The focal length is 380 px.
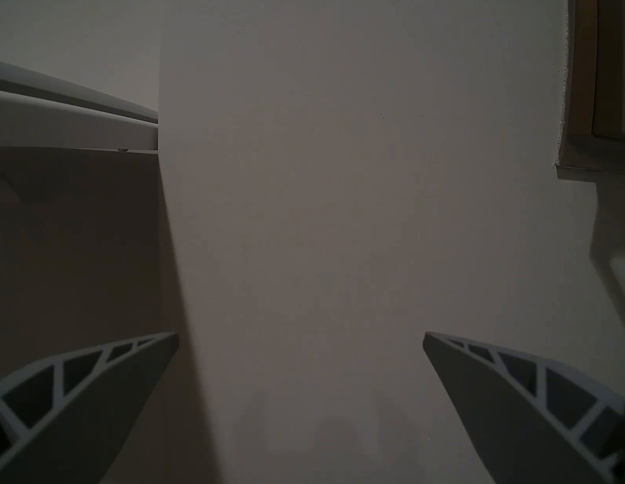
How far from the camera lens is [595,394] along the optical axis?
2.64 inches

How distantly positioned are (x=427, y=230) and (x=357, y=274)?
0.058m

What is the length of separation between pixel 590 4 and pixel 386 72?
14.9 centimetres

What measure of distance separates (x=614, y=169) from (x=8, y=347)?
25.69 inches

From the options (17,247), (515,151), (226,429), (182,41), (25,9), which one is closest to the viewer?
(182,41)

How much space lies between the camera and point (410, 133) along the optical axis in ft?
0.828

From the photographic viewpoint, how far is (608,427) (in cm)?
6.3

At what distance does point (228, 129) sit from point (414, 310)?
7.27 inches

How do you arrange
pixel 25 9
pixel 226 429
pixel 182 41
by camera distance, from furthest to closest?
pixel 25 9, pixel 226 429, pixel 182 41

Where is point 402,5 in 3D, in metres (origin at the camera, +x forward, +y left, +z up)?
(0.233, -0.060, 0.154)

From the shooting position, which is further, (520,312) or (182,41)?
(520,312)

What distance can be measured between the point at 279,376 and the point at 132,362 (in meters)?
0.210

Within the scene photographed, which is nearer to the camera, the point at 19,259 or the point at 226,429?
the point at 226,429

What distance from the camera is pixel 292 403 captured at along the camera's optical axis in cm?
29.0

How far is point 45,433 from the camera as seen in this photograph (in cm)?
6.0

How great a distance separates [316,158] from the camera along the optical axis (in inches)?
9.91

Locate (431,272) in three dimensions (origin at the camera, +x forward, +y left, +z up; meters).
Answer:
(0.275, -0.087, -0.022)

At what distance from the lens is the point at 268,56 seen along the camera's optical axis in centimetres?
23.5

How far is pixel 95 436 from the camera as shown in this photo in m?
0.074

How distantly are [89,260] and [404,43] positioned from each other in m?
0.376

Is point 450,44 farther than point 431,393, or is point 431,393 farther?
point 431,393

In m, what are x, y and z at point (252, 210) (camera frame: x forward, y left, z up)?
(0.256, 0.040, 0.021)

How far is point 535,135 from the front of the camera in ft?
0.848
